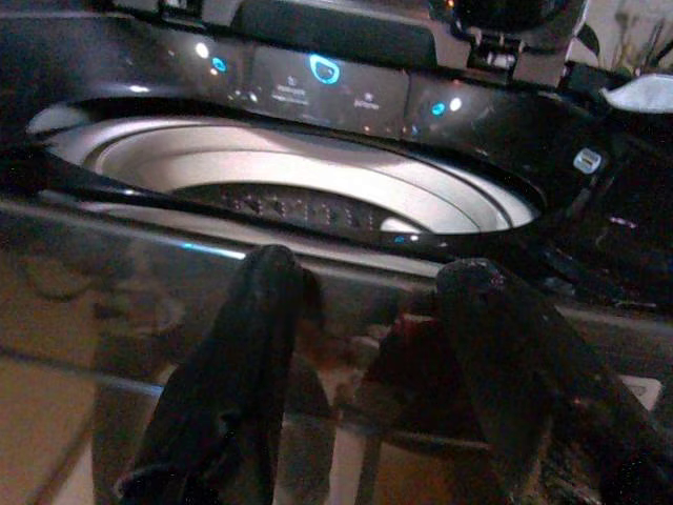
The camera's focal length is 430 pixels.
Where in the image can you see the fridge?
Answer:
Fridge not visible.
Figure out whether the lit control panel near column 321, row 83 or pixel column 92, row 168 is nearer the camera.
Answer:
pixel column 92, row 168
